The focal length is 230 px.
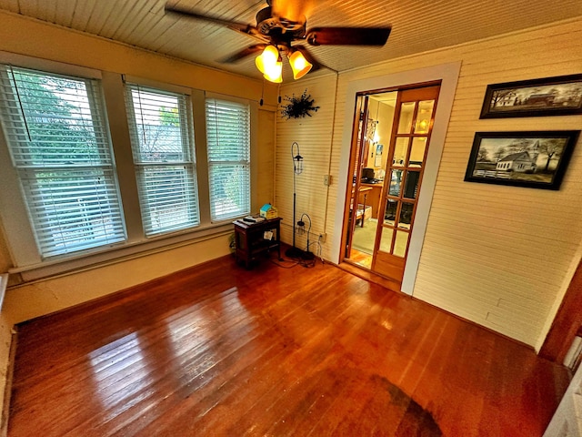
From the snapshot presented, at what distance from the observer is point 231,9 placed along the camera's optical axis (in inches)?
62.9

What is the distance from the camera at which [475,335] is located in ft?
6.86

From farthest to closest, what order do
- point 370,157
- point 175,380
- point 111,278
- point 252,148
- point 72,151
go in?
point 370,157, point 252,148, point 111,278, point 72,151, point 175,380

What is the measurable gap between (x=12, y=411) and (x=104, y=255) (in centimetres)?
128

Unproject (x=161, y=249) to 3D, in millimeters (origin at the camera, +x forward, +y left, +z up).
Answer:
(2787, 1571, -380)

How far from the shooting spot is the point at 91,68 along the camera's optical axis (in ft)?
6.59

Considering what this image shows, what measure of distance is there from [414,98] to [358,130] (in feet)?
2.16

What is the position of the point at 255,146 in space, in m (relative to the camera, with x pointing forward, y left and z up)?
(3.37, 0.53, 1.06)

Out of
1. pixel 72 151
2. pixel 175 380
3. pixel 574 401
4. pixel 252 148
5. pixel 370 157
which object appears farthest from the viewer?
pixel 370 157

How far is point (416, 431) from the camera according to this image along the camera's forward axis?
1.34 metres

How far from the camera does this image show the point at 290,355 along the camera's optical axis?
181cm

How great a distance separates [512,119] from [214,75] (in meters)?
3.00

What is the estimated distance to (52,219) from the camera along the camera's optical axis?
205 centimetres

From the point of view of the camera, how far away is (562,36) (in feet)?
5.17

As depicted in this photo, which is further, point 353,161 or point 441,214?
point 353,161

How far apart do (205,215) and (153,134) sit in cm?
112

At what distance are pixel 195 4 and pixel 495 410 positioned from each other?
3.32 metres

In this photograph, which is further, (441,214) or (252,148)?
(252,148)

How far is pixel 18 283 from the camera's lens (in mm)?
1967

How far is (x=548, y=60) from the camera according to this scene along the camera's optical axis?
64.3 inches

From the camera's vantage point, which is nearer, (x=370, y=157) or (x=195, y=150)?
(x=195, y=150)

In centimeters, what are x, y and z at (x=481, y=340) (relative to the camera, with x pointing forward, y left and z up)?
(204, -169, -108)

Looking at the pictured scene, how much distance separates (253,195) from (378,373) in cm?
270
